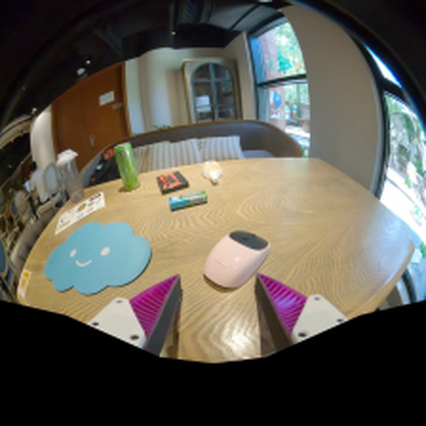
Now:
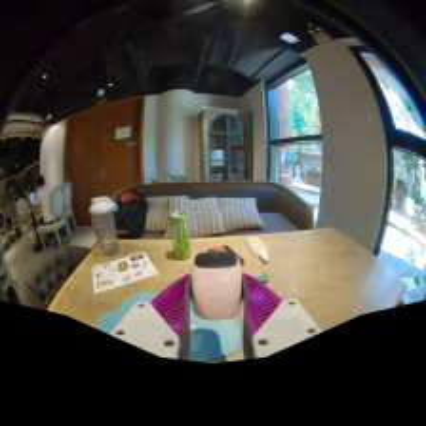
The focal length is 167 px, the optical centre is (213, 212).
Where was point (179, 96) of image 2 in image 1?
[159, 54]
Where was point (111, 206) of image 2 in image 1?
[72, 156]
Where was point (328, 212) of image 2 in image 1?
[318, 149]
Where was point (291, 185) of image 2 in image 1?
[283, 126]
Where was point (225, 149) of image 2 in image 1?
[210, 95]
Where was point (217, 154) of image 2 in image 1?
[203, 101]
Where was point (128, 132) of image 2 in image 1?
[111, 96]
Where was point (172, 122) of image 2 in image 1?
[154, 78]
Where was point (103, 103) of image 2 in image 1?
[84, 78]
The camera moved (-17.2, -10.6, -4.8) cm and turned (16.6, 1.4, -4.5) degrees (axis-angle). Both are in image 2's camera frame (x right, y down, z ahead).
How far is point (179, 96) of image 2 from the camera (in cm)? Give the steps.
Same point in image 1: (159, 54)
Lens distortion: too large to triangulate
Estimated depth ~ 244.9 cm
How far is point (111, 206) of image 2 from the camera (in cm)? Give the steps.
Same point in image 1: (72, 156)
Lens distortion: too large to triangulate
Estimated depth ~ 49.9 cm
